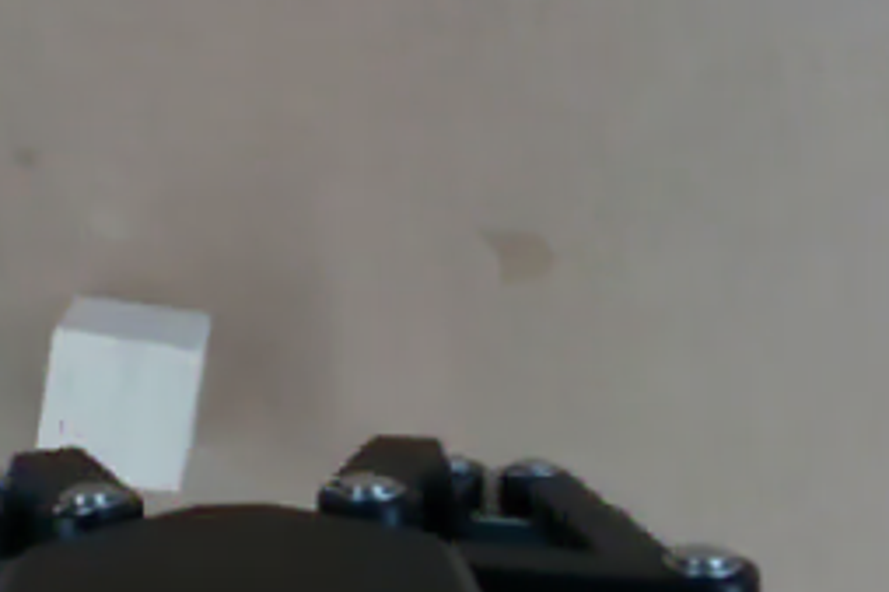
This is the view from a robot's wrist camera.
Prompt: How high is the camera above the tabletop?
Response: The camera is at 307 mm.

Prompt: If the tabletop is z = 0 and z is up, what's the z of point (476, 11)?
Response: Its height is 0 mm.

